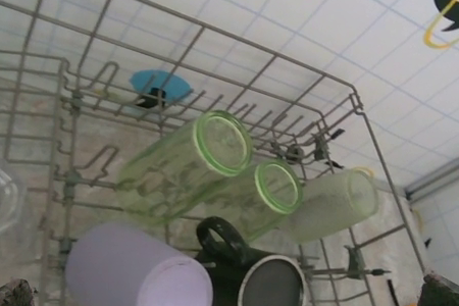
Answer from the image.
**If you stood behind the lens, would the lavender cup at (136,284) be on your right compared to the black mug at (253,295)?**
no

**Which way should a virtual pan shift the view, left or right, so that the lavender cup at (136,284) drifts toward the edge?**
right

